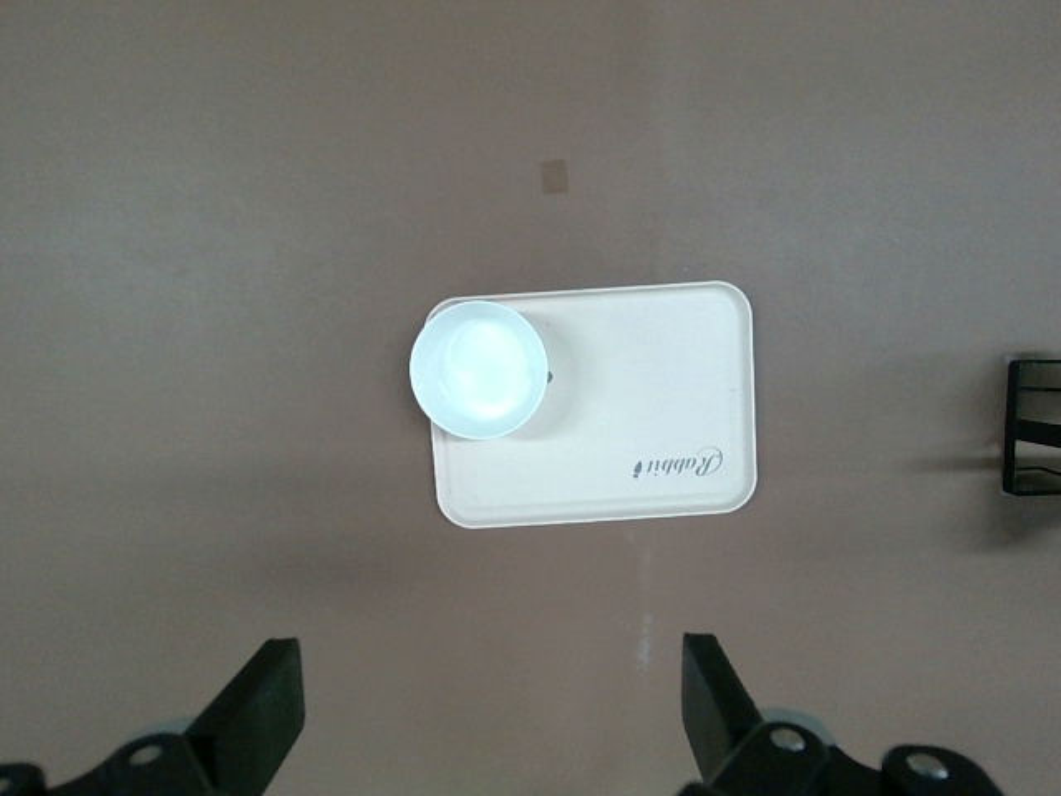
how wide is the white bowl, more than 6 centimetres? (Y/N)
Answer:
Y
